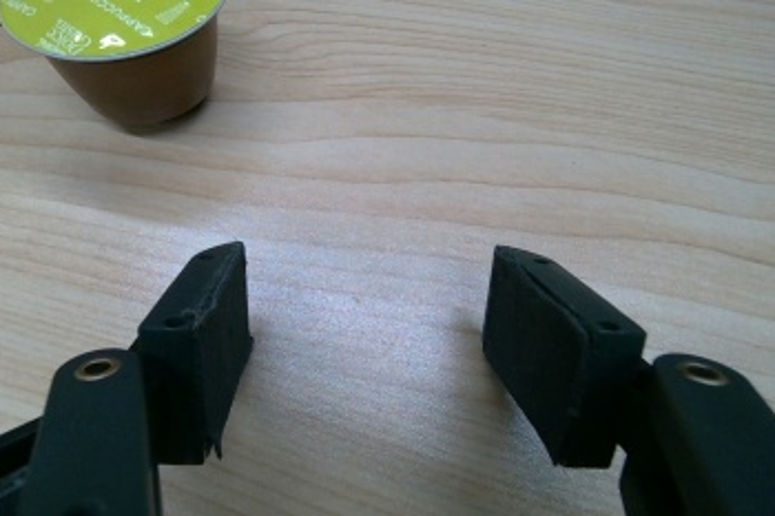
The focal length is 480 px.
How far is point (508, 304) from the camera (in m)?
0.086
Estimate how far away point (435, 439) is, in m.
0.097
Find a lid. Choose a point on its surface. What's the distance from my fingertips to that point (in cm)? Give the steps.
Where the fingertips would meet: pixel (367, 293), depth ≈ 11.2 cm
Lid: pixel (80, 29), depth ≈ 10.5 cm
Ahead = object depth − fingertip depth = 10.5 − 11.2 = -0.7 cm
Right of the fingertips ≈ -6.3 cm
Down from the fingertips ≈ -5.8 cm
Total distance = √(ahead² + right² + down²) = √((-0.7)² + (-6.3)² + (-5.8)²) = 8.6 cm
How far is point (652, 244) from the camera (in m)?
0.121
